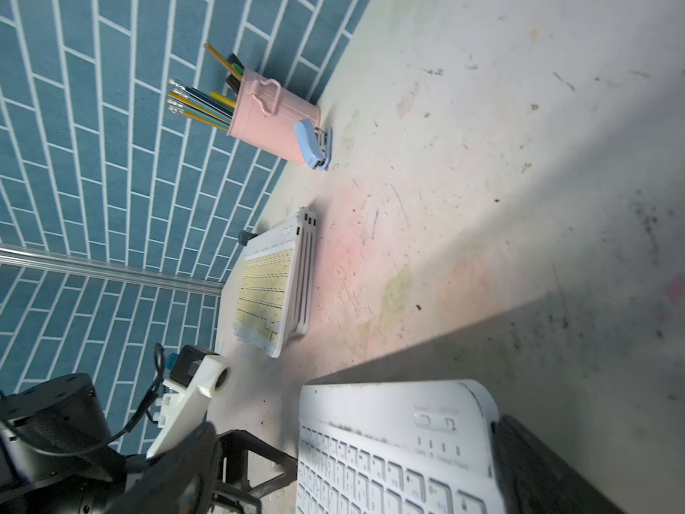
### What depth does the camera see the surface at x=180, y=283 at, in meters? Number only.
0.894

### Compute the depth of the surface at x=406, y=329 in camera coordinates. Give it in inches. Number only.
8.0

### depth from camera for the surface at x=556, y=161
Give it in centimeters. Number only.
14.1

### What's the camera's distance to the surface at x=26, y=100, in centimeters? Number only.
47.3

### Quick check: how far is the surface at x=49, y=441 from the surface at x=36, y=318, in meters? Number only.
0.707

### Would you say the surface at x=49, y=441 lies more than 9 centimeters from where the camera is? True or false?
True.

